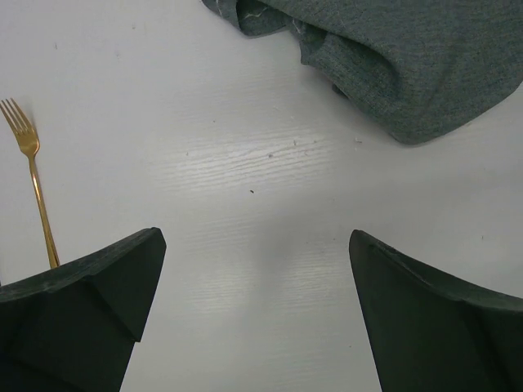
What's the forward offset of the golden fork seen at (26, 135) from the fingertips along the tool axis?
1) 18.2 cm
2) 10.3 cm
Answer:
1
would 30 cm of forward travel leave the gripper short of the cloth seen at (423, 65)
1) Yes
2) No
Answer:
2
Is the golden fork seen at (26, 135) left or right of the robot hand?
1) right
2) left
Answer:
2
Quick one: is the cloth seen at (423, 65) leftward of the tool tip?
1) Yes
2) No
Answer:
2
